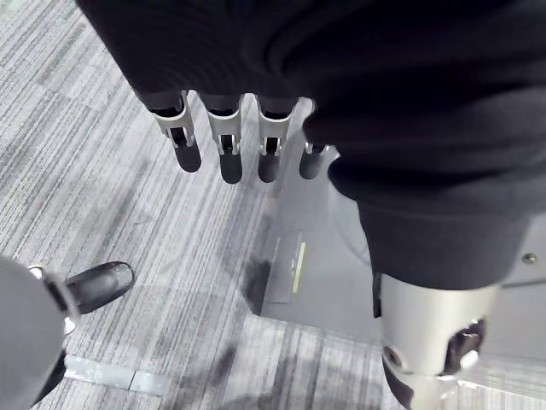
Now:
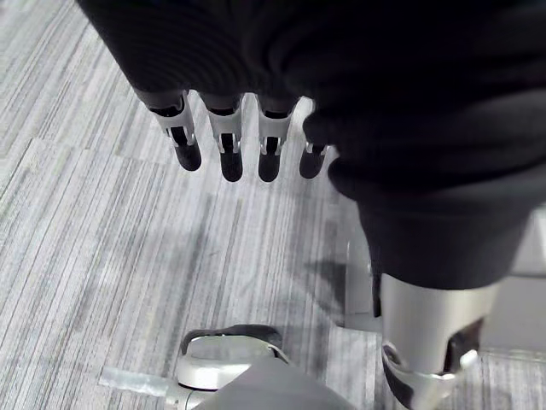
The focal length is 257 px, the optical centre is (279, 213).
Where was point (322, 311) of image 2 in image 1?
[242, 298]
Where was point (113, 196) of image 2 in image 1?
[22, 131]
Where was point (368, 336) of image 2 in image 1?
[280, 325]
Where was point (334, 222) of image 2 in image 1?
[270, 216]
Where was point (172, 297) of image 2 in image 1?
[79, 262]
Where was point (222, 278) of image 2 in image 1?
[144, 250]
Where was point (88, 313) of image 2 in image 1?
out of view
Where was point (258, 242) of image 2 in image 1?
[192, 220]
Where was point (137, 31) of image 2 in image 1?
on the gripper
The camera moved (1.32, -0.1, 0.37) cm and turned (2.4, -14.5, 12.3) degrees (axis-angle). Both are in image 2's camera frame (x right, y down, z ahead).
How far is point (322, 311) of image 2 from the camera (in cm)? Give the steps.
Same point in image 1: (242, 298)
Lens distortion: small
Without the rotation = (242, 298) rotated by (-2.4, 14.5, -12.3) degrees = (327, 310)
Disparity in x = 327 - 322 = 5 px, too small to triangulate
Depth by eye: about 54.9 cm
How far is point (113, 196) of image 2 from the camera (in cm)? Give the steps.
Same point in image 1: (22, 131)
Lens distortion: small
Without the rotation = (22, 131) rotated by (-2.4, 14.5, -12.3) degrees = (121, 196)
Disparity in x = 121 - 113 = 8 px, too small to triangulate
Depth by eye: about 58.3 cm
